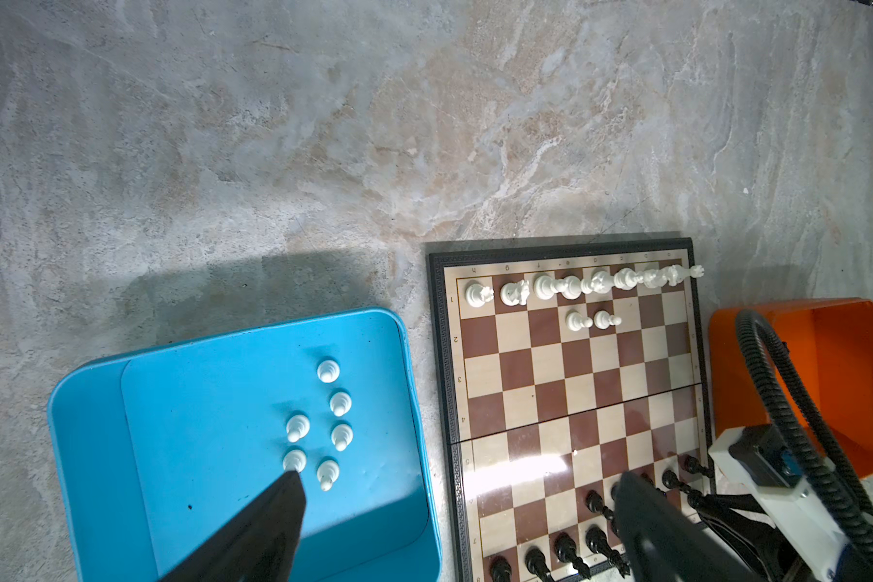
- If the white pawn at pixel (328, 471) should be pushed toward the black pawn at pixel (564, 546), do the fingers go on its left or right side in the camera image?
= left
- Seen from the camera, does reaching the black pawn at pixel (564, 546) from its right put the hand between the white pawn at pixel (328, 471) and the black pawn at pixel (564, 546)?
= no
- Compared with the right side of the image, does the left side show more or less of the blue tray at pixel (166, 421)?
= more
